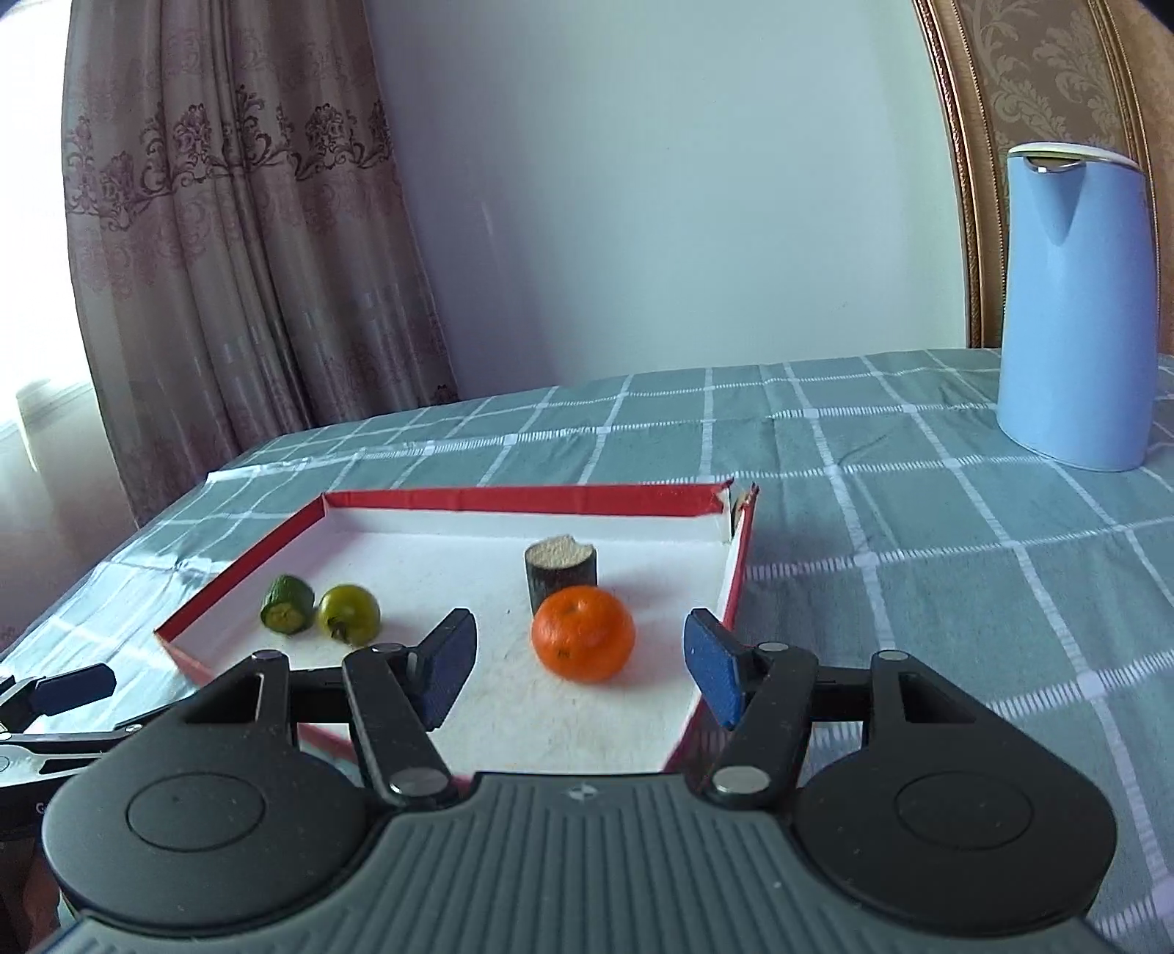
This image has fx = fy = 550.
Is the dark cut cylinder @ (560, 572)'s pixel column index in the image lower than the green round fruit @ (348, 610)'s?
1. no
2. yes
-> 1. no
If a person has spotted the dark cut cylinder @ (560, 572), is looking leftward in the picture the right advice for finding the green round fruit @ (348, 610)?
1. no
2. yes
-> 2. yes
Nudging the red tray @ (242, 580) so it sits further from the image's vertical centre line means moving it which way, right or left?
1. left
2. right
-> 1. left
